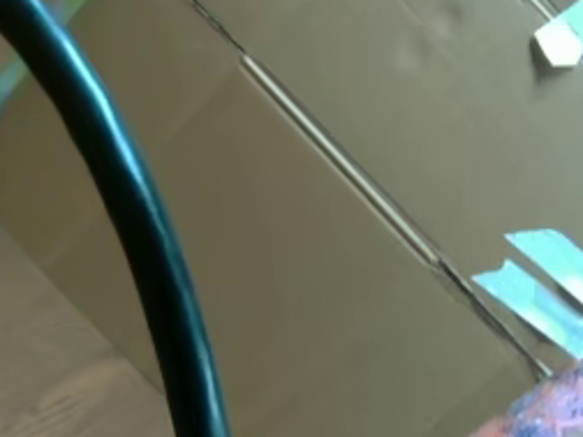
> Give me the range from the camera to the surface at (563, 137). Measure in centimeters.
About 100 cm from the camera.
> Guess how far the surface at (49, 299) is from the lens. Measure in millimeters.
1078 mm, roughly.
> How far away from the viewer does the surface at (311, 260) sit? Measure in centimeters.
Estimated at 106 cm.
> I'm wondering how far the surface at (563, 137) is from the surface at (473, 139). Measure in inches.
I get 4 in.
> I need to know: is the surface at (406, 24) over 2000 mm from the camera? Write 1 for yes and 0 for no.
0
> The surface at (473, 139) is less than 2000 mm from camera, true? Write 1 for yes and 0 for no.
1
